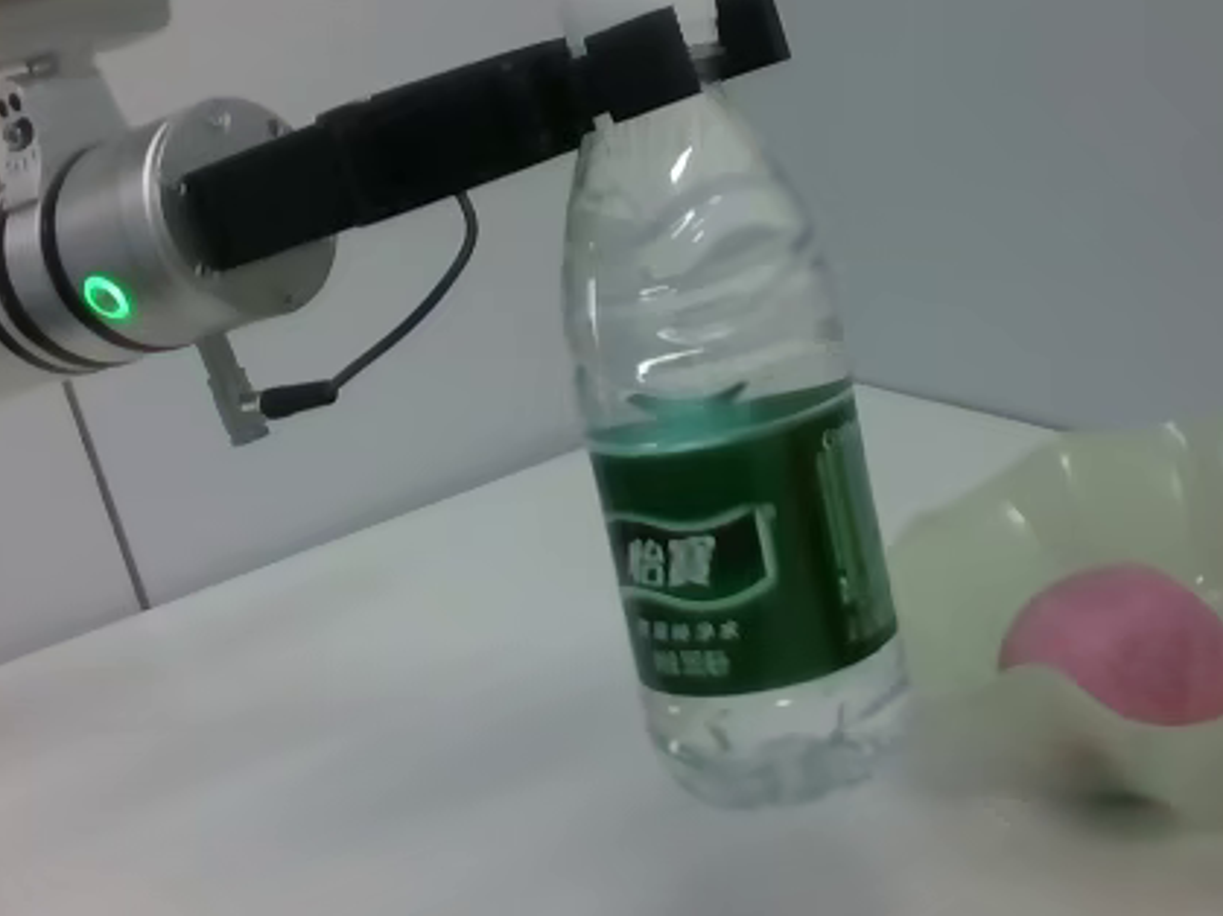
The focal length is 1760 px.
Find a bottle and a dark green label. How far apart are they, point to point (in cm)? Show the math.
Bottle: pixel (710, 369), depth ≈ 35.7 cm
Dark green label: pixel (737, 500), depth ≈ 35.9 cm
Gap across the image ≈ 2.7 cm
Depth gap = 35.9 - 35.7 = 0.2 cm
Straight-line distance = √(gap across the image² + depth gap²) = √(2.7² + 0.2²) = 2.7 cm
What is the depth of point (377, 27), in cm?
87.3
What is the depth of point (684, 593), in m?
0.369
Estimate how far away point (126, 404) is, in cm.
84.6
